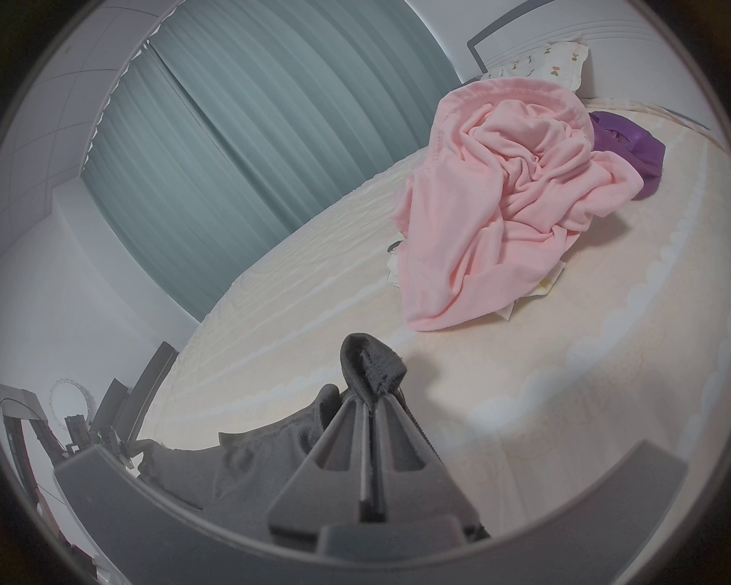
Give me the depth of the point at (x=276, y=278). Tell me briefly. The depth is 50.1cm.
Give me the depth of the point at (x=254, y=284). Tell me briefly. The depth is 65.1cm.
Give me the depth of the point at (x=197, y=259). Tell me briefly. The depth is 148.4cm.
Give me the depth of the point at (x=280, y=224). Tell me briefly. The depth is 137.2cm.
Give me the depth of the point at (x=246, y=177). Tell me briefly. The depth is 114.8cm.
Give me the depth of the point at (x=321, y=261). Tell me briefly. The depth is 37.7cm.
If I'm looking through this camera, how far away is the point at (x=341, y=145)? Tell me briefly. Somewhere near 108.9cm.
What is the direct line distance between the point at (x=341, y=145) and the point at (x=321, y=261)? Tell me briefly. 114.4cm or so.
